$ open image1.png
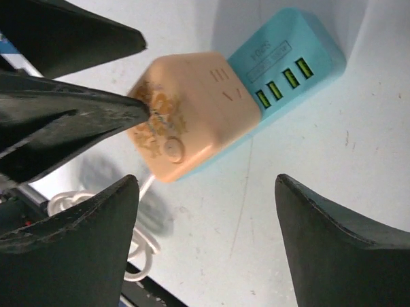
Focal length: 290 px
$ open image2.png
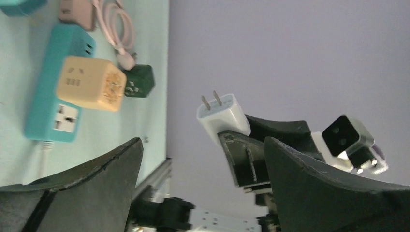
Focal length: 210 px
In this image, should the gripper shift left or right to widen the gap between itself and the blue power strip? right
